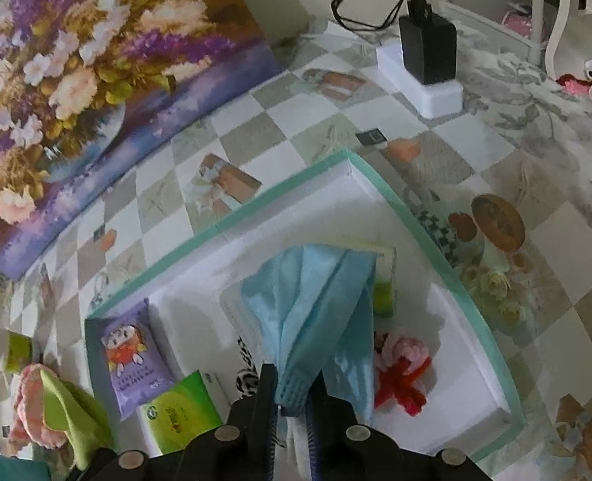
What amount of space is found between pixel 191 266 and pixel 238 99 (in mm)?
246

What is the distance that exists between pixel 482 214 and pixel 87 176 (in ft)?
1.580

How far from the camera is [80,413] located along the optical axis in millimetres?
132

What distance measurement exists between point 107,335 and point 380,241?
25.7 centimetres

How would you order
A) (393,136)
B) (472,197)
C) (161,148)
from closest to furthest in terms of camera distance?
(472,197) < (393,136) < (161,148)

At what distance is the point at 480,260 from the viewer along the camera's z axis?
200mm

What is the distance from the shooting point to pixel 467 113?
0.267m

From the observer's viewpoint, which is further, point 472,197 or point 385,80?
point 385,80

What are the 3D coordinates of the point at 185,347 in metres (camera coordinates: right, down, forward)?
(-0.091, 0.086, 0.233)

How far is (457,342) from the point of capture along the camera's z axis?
0.179 meters

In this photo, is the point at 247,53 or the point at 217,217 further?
the point at 247,53

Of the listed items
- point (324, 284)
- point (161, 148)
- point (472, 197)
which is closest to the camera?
point (324, 284)

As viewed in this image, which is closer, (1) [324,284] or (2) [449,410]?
(1) [324,284]

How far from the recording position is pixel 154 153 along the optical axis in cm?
39.0

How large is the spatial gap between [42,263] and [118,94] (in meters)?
0.302

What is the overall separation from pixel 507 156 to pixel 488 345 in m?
0.181

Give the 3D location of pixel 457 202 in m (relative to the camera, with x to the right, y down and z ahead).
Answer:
(0.129, -0.034, 0.226)

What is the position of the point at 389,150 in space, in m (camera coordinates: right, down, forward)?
(0.084, -0.083, 0.267)

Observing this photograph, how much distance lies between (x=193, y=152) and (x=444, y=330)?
0.322 meters

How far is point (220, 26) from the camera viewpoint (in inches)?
12.62

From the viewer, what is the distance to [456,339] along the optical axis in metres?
0.180

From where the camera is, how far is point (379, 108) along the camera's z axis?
0.970 feet

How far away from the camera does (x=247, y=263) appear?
25.1cm
